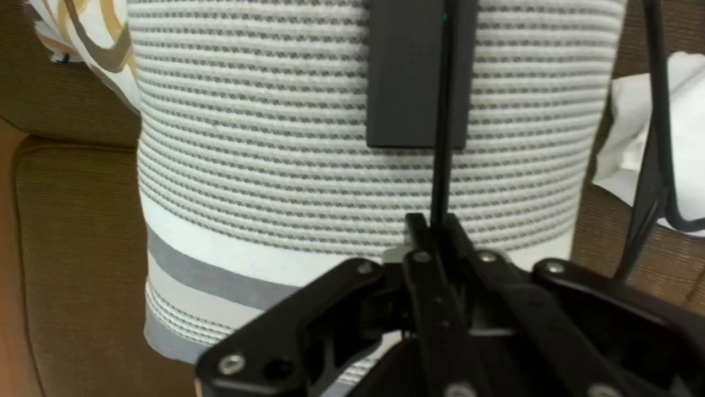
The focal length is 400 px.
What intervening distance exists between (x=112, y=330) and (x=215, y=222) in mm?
673

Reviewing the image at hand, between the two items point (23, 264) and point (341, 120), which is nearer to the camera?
point (341, 120)

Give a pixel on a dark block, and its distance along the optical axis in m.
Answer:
(407, 78), 0.175 m

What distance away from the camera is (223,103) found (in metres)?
0.204

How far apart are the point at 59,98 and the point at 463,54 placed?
62.7 centimetres

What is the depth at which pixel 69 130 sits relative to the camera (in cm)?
60.3

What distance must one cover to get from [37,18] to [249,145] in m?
0.450

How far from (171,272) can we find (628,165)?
34.2 centimetres

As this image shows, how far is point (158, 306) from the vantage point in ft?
0.980

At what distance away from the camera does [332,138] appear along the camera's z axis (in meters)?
0.197

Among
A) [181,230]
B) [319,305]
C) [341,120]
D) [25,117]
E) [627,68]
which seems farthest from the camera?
[25,117]

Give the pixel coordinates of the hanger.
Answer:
[442,138]

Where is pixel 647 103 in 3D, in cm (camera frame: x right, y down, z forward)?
(23.5, -7.8, 32.5)

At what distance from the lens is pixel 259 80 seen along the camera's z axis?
0.192 metres

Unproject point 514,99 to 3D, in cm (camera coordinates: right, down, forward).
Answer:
(7.8, -4.9, 19.7)

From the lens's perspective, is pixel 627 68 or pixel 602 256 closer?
pixel 627 68

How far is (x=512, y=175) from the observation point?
0.693 feet

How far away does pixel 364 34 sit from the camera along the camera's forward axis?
18.0 cm

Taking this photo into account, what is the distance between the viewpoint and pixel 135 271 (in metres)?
0.710
